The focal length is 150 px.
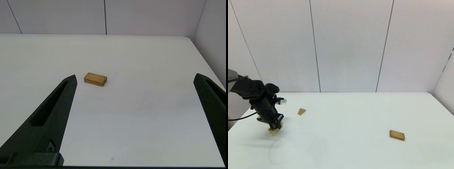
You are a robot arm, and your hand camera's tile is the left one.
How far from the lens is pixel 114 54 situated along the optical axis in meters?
0.538

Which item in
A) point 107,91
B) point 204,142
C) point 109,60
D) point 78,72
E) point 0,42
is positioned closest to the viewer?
point 204,142

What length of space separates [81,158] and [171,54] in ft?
1.463

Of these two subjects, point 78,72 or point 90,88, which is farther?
point 78,72

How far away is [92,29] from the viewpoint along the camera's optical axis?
0.648m

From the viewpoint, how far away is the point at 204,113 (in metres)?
0.319

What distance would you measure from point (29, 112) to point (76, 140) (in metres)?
0.136

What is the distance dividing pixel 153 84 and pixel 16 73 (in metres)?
0.403

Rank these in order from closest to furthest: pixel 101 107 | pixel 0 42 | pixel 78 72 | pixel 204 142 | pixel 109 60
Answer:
pixel 204 142 < pixel 101 107 < pixel 78 72 < pixel 109 60 < pixel 0 42

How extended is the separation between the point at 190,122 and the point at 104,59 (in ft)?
1.066

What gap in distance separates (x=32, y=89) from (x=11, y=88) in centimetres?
5.7

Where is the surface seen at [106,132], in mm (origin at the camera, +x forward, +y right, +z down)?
(294, -13, 93)

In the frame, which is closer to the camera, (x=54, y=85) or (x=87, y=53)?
(x=54, y=85)

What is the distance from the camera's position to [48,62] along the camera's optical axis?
1.670 feet

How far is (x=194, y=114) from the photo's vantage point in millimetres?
319

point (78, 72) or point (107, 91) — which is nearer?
point (107, 91)

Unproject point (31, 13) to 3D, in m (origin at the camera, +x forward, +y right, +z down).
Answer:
(0.628, -0.329, -0.288)

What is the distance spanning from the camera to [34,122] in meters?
0.081

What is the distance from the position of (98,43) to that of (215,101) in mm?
560

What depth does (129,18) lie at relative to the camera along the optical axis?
1.982ft

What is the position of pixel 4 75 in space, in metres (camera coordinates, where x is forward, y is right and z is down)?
(0.460, -0.318, -0.026)

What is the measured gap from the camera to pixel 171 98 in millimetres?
360

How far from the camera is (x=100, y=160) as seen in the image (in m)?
0.253
